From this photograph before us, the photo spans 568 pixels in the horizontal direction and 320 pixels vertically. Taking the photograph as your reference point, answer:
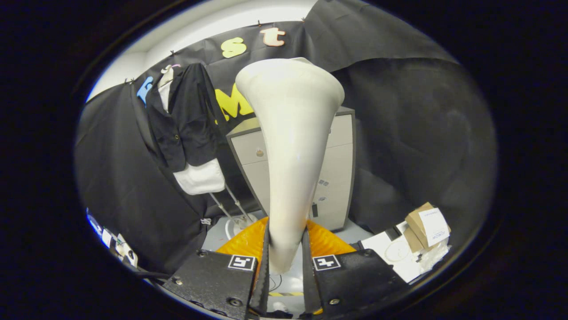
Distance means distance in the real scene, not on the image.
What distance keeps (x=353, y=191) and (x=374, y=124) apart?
0.243 meters

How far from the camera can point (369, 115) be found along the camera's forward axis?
0.306 m

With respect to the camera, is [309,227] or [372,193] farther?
[372,193]

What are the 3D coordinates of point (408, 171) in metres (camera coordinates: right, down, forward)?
(0.287, 0.025, 0.248)

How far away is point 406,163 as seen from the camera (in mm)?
250

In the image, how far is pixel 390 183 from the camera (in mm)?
302

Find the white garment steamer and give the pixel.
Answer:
(290,146)

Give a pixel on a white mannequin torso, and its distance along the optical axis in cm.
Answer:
(201,178), 26.4 cm

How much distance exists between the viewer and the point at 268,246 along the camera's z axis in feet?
0.285

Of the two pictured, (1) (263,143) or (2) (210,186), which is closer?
(1) (263,143)

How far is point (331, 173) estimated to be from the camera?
10.65 inches

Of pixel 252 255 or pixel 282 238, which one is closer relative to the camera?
pixel 252 255

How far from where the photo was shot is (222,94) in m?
0.350

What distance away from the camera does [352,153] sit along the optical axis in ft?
0.828

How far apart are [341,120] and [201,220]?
67.4 centimetres

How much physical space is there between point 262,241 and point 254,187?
0.637ft

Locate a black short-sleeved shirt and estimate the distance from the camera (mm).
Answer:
[184, 120], 216 mm

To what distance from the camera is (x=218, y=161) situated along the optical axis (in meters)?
0.263

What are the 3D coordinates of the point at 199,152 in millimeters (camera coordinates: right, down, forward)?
(-176, -23, 244)

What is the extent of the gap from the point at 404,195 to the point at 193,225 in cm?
77.0

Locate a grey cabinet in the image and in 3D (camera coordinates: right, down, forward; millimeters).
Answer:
(337, 173), at (98, 26, 273)
